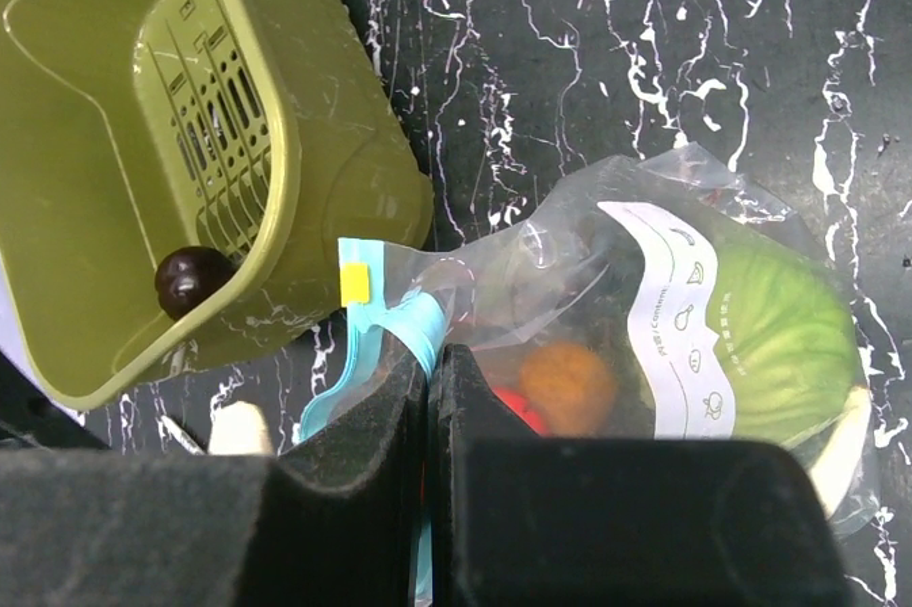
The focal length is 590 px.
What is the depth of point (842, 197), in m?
0.30
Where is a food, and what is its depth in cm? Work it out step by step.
Pixel: (195, 271)
Edge pixels: (159, 300), (219, 252)
Size in pixels = √((219 - 159)² + (300 - 252)²) = 77 px
Actual size ≈ 5.9 cm
Distance from the camera = focal length × actual size / size in pixels = 590 × 5.9 / 77 = 45.2 cm
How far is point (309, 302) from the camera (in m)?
0.38
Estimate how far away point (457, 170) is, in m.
0.41
